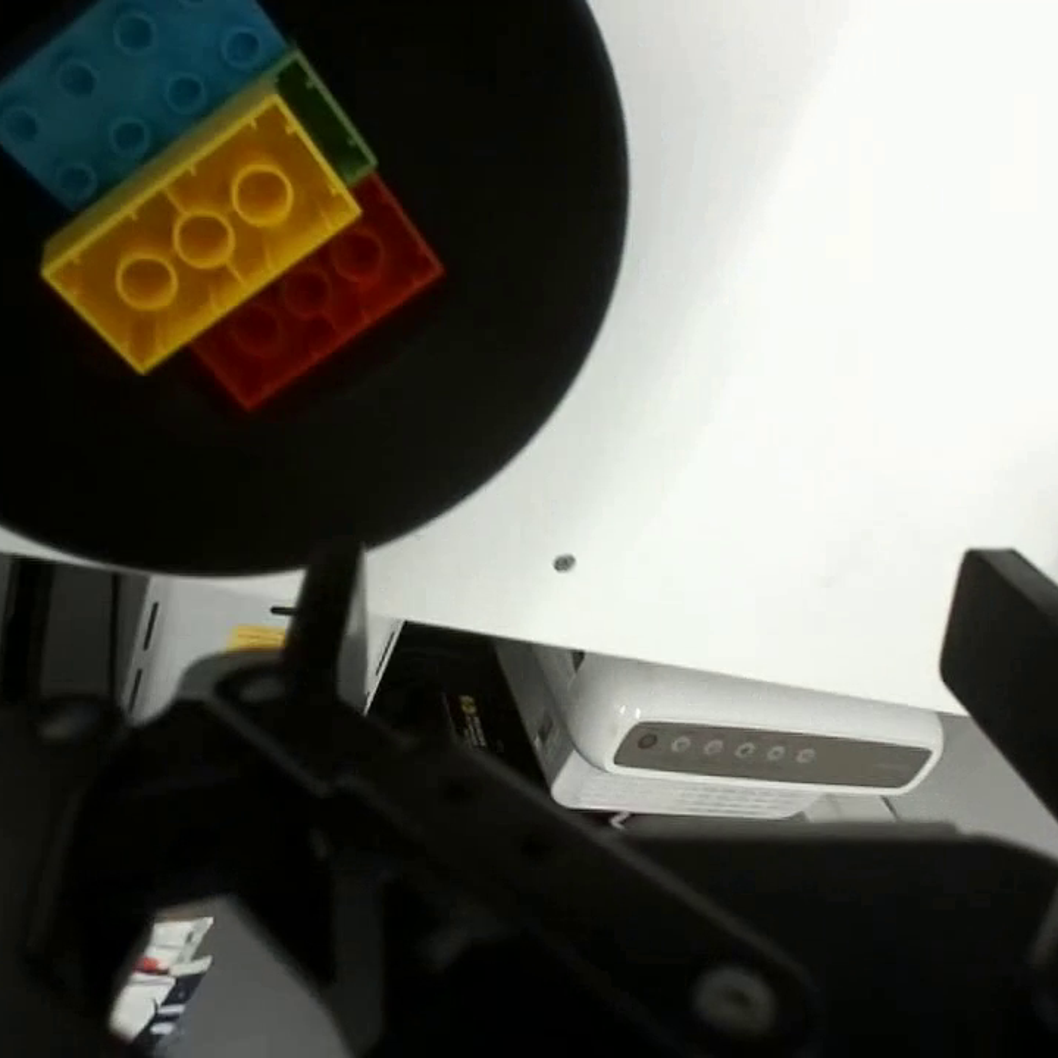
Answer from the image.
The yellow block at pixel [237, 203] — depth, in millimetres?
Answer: Around 242 millimetres.
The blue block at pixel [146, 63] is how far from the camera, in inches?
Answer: 9.3 inches, roughly.
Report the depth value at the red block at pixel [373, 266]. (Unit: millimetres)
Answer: Depth: 271 millimetres.
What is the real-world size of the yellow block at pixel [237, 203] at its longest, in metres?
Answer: Maybe 0.067 metres.
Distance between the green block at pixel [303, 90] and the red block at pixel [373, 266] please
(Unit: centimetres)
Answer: It comes to 4.5 centimetres.
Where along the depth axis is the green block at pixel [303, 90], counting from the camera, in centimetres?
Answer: I'd say 24.7 centimetres.
